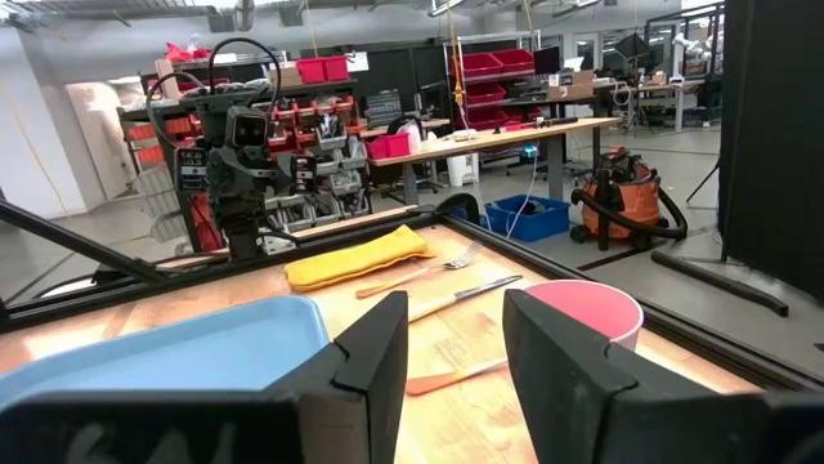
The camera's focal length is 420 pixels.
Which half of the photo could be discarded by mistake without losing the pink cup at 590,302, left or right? Left
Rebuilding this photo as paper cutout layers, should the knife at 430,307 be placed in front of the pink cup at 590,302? No
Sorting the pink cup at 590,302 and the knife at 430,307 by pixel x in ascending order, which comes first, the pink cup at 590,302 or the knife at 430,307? The knife
